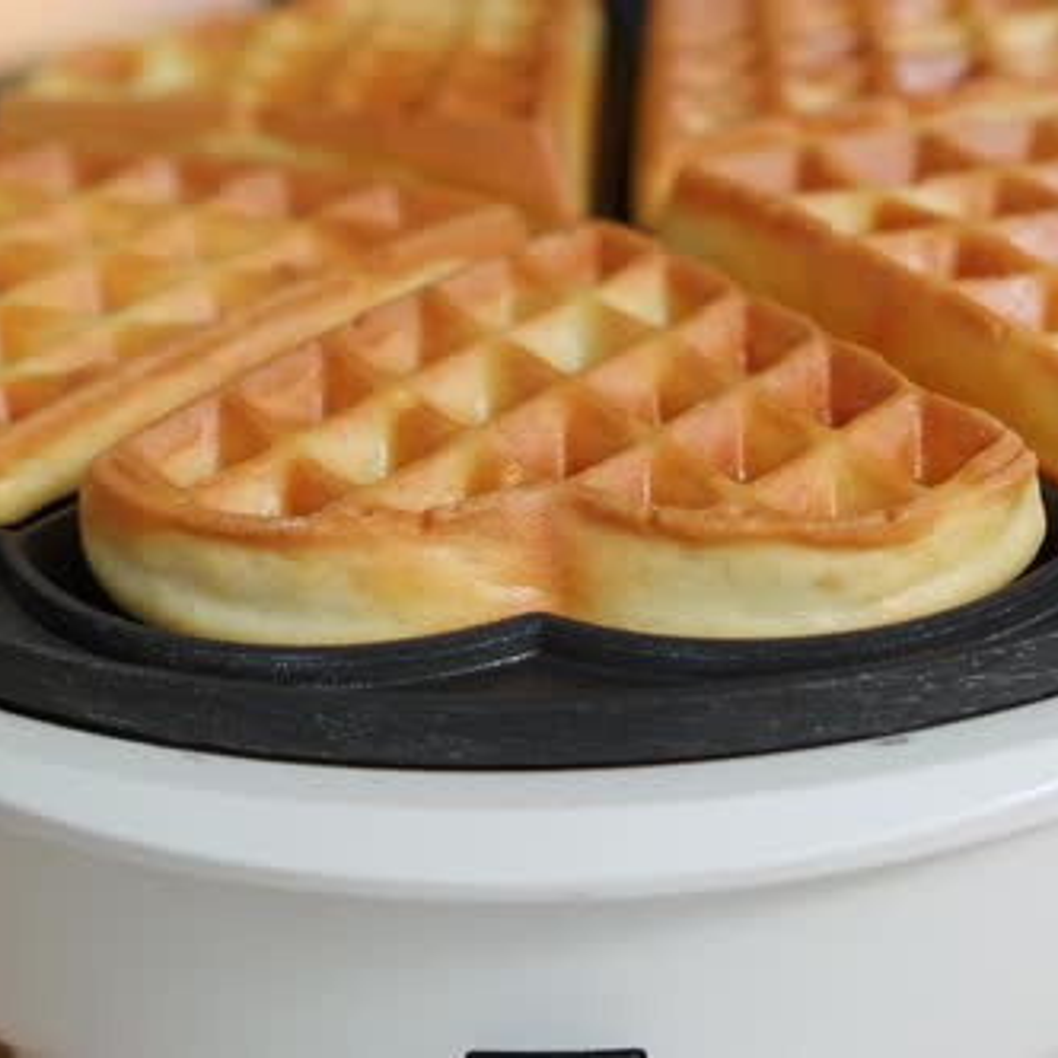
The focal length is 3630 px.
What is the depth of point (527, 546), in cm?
33.5
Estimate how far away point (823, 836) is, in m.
0.309
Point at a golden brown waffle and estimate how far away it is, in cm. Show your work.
Position in the image: (559, 466)
Edges: (90, 485), (1027, 457)
Size in the image = sqrt((1027 - 90)**2 + (485 - 457)**2) = 937 px
Actual size ~ 8.8 cm
Depth = focal length * actual size / size in the image = 3630 * 8.8 / 937 = 34.1 cm
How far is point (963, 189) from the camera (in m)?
0.404
